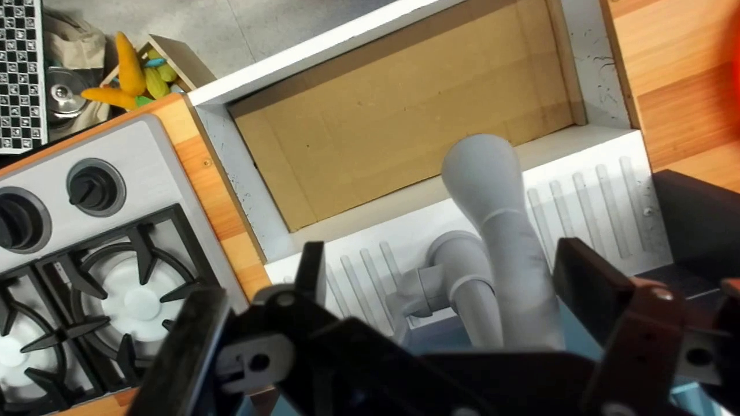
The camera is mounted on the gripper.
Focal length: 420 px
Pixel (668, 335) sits 9.5 cm from the camera.
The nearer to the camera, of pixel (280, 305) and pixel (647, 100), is pixel (280, 305).
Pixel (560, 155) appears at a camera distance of 33.6 cm.
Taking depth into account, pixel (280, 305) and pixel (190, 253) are 26.8 cm apart.
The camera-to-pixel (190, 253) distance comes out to 34.7 cm.
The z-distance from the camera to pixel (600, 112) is 37.1 cm.
